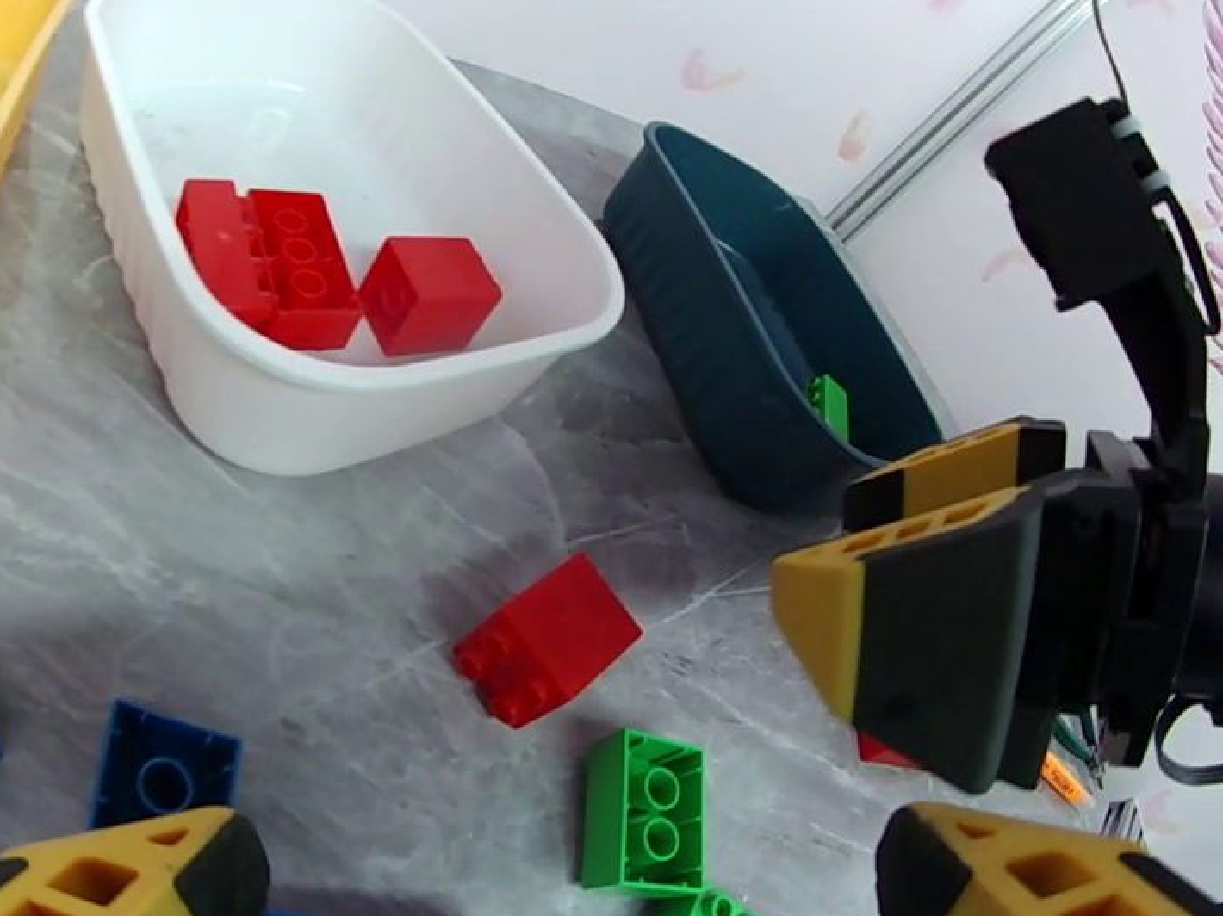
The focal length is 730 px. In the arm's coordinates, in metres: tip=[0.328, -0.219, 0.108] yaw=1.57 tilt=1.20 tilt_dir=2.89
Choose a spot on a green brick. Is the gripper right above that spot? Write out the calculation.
Green brick: at (646, 784)
Where the gripper would land: (363, 894)
Error right in the picture ≈ 0.075 m
Error up in the picture ≈ 0.039 m
Picture right, in the arm's axes = (cos(yaw), sin(yaw)) = (cos(1.57), sin(1.57)) = (0.001, 1.000)
Picture up, in the arm's axes = (-sin(yaw), cos(yaw)) = (-1.000, 0.001)
Move = error right * picture right + error up * picture up = 0.075 * (0.001, 1.000) + 0.039 * (-1.000, 0.001) = (-0.039, 0.075) m
New position = tip + move = (0.328, -0.219) + (-0.039, 0.075) = (0.289, -0.144) m
Length of the move = sqrt((-0.039)^2 + 0.075^2) = 0.085 m
Lined up (within 0.02 m)? 0.085 >= 0.02, so no
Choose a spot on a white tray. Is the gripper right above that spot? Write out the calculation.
White tray: at (262, 81)
Where the gripper would land: (363, 894)
Error right in the picture ≈ -0.131 m
Error up in the picture ≈ 0.321 m
Picture right, in the arm's axes = (cos(yaw), sin(yaw)) = (cos(1.57), sin(1.57)) = (0.001, 1.000)
Picture up, in the arm's axes = (-sin(yaw), cos(yaw)) = (-1.000, 0.001)
Move = error right * picture right + error up * picture up = -0.131 * (0.001, 1.000) + 0.321 * (-1.000, 0.001) = (-0.321, -0.131) m
New position = tip + move = (0.328, -0.219) + (-0.321, -0.131) = (0.007, -0.350) m
Length of the move = sqrt((-0.321)^2 + (-0.131)^2) = 0.347 m
Lined up (within 0.02 m)? 0.347 >= 0.02, so no
